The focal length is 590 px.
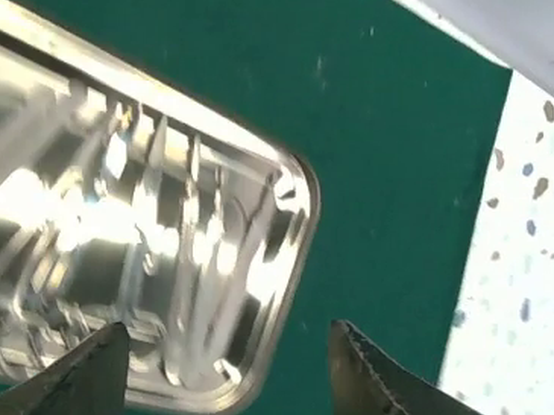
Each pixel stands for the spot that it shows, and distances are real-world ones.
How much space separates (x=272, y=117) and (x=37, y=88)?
0.440ft

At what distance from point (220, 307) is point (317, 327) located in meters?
0.078

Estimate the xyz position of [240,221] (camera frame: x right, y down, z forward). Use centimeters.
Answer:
(-2.1, 0.8, 34.2)

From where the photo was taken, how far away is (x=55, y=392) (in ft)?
0.311

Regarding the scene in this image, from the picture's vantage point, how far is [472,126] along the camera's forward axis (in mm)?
455

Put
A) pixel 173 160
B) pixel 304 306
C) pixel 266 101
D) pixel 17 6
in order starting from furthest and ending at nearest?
pixel 304 306, pixel 266 101, pixel 173 160, pixel 17 6

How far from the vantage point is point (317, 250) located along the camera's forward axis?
1.247ft

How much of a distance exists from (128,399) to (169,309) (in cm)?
5.2

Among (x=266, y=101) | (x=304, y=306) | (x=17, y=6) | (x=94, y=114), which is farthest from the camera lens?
(x=304, y=306)

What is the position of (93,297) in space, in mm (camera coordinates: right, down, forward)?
(-93, 45, 296)

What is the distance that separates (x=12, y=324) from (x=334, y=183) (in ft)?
0.683

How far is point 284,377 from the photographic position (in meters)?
0.372

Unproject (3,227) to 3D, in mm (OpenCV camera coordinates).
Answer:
(-127, 9, 270)

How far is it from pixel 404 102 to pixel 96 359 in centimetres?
33.8

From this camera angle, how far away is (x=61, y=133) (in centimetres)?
28.2

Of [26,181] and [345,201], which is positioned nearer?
[26,181]

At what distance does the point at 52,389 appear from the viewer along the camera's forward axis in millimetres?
96

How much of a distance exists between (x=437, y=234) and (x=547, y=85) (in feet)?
0.580

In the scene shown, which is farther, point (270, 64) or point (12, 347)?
point (270, 64)

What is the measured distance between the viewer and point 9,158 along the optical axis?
0.269 meters

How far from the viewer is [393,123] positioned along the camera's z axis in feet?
1.341

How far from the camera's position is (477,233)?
1.551 feet

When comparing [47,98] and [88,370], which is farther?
[47,98]
